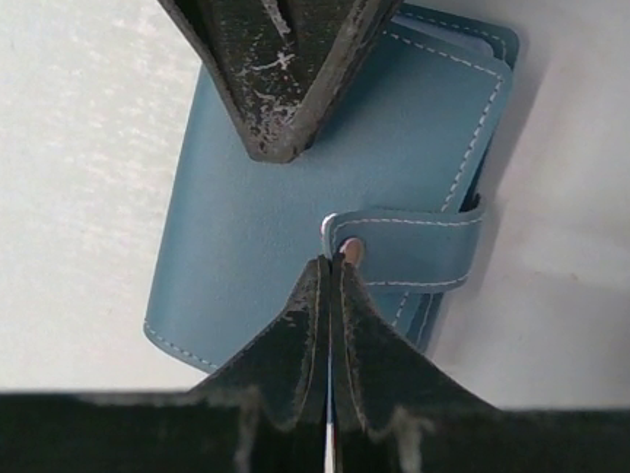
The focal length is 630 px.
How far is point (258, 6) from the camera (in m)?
0.119
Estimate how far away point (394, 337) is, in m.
0.097
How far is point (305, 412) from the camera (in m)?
0.067
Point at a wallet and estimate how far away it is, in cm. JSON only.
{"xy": [379, 187], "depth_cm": 15.5}
